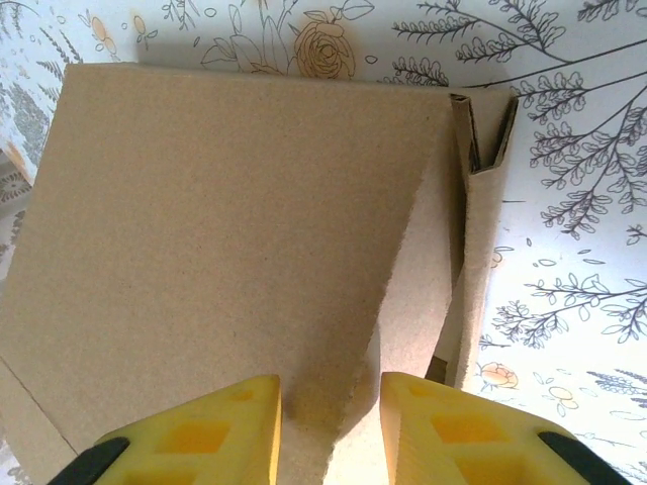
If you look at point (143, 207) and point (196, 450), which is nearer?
point (196, 450)

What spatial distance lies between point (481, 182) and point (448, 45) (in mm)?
45

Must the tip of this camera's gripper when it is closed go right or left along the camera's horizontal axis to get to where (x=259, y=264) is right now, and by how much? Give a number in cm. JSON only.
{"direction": "left", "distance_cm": 1.9}

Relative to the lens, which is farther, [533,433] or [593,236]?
[593,236]

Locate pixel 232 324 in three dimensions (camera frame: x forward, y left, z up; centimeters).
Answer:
(10.4, 2.5, -2.2)

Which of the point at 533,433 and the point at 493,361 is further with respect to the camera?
the point at 493,361

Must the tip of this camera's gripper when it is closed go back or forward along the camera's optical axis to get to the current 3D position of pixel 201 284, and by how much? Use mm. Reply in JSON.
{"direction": "forward", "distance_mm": 18}

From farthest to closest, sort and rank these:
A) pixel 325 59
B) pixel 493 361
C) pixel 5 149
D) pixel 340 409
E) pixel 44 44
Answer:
pixel 5 149 > pixel 44 44 > pixel 493 361 > pixel 325 59 > pixel 340 409

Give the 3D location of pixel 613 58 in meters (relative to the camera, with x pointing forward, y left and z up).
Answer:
(0.096, -0.070, 0.045)

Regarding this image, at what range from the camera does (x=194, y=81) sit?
0.122 m

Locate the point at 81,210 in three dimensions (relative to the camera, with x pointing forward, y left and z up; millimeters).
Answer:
(149, 94, 12)

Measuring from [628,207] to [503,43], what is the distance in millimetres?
59

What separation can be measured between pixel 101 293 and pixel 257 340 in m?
0.070

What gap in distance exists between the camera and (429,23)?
0.116 meters

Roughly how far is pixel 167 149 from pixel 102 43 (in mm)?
154

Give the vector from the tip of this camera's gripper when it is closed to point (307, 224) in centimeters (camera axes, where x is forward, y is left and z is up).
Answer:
(0.3, 0.6, 4.0)

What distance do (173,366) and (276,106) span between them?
7.8 cm

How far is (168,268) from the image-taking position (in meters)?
0.119

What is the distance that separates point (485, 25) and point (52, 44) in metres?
0.287

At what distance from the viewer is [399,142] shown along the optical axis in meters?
0.089

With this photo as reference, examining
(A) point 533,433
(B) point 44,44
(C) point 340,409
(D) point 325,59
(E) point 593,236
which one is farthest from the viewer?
(B) point 44,44

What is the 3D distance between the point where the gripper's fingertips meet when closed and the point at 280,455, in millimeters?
21

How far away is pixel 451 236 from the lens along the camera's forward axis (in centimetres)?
11.1

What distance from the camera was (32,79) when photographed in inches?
12.50

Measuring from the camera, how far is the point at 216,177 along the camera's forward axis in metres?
0.113

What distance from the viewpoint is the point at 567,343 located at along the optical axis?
5.98 inches

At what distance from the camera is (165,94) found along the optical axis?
0.429ft
